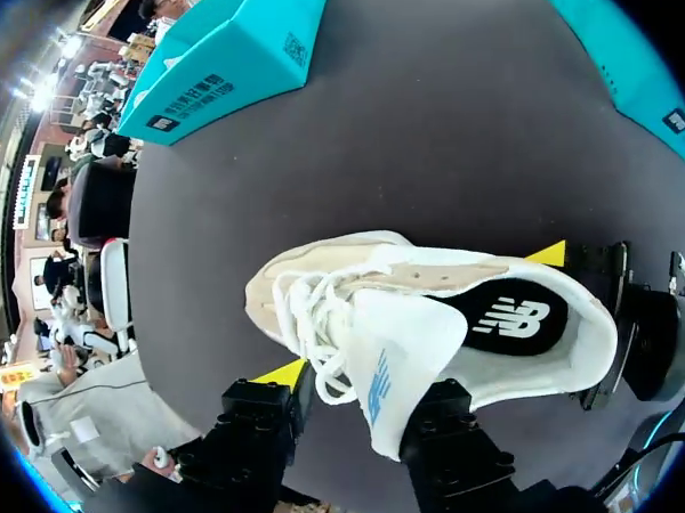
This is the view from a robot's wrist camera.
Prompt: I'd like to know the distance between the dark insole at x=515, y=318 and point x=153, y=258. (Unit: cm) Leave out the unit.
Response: 59.4

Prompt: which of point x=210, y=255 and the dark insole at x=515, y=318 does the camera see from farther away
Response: point x=210, y=255

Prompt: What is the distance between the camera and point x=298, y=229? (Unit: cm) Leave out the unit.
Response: 25.2

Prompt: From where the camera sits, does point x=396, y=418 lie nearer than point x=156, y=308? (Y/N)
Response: Y.

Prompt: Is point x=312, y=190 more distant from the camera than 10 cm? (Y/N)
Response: Y.

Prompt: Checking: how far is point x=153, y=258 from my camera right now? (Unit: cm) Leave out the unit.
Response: 40.1

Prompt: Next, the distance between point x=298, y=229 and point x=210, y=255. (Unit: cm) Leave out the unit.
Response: 15.8

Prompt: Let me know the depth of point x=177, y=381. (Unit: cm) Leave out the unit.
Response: 39.1

